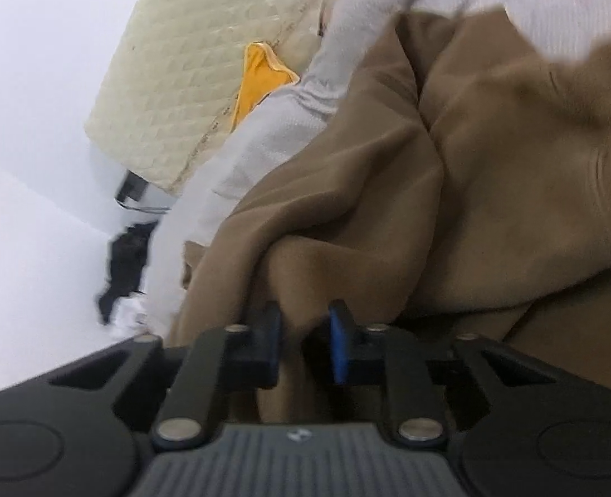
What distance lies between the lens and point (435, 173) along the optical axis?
20.1 centimetres

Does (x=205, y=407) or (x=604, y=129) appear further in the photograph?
(x=604, y=129)

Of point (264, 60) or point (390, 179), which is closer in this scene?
point (390, 179)

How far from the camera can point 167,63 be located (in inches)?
38.35

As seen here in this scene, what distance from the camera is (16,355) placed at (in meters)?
1.126

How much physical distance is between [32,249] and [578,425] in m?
1.649

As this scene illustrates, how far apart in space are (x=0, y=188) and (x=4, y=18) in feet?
2.251

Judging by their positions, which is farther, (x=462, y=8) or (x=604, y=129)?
(x=462, y=8)

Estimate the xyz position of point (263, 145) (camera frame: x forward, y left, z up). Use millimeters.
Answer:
(724, 76, 183)

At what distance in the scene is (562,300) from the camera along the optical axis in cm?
17.5

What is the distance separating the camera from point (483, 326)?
0.599ft

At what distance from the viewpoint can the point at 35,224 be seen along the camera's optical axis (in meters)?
1.357

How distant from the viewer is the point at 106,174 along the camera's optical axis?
4.383ft

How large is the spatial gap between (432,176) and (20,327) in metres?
1.468

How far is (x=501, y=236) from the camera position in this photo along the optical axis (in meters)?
0.180

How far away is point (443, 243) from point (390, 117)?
81 millimetres

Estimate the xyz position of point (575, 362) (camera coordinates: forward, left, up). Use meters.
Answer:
(0.155, -0.122, -0.055)

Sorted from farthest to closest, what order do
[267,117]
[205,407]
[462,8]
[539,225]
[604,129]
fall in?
[267,117], [462,8], [539,225], [604,129], [205,407]

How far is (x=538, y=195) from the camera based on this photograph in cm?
16.9

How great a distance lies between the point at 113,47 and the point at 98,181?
1.714 ft

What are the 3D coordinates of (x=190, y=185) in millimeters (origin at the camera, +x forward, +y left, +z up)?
(985, 282, 152)

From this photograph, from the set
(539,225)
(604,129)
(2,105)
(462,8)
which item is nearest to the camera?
(604,129)

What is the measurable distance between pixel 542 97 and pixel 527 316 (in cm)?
10.4
